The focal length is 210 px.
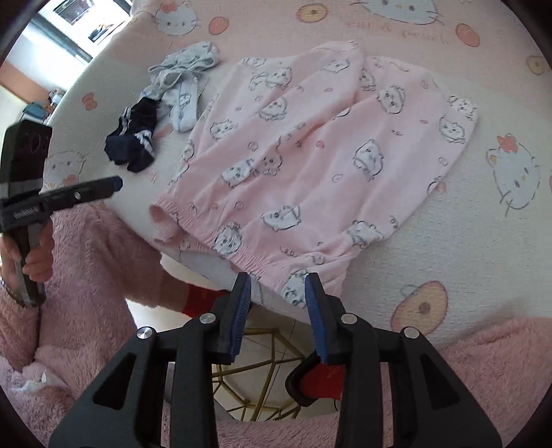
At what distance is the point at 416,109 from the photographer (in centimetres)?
20.8

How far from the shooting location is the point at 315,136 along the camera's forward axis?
24.4cm

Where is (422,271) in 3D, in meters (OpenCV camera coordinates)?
(0.144, 0.043, 0.169)

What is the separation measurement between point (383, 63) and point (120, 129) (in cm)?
52.9

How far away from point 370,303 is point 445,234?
10.9 cm

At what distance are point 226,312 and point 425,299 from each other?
18.8cm

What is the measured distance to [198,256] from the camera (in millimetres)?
259

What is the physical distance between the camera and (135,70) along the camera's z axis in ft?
1.202

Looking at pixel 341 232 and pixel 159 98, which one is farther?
pixel 159 98

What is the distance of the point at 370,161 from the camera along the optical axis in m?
0.214

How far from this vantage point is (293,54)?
0.308 metres

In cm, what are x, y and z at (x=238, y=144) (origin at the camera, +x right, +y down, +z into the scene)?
(-4.8, -10.8, 25.9)

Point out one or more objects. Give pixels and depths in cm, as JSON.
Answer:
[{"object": "pants", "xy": [328, 155], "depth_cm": 23.2}]

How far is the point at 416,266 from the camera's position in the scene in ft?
0.566

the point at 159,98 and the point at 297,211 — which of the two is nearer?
the point at 297,211

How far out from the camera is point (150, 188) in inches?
12.87

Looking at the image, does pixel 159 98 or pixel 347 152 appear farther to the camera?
pixel 159 98

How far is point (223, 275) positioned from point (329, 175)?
0.166m
